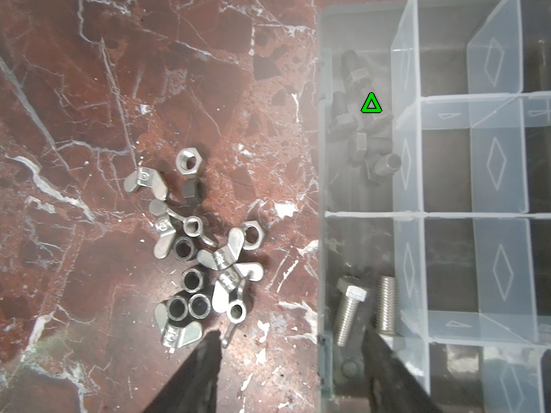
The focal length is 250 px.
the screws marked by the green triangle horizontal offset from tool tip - right by 7.2 centimeters
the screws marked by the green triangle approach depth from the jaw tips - 15.9 centimeters
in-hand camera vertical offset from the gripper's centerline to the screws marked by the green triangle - up by 6.3 centimeters
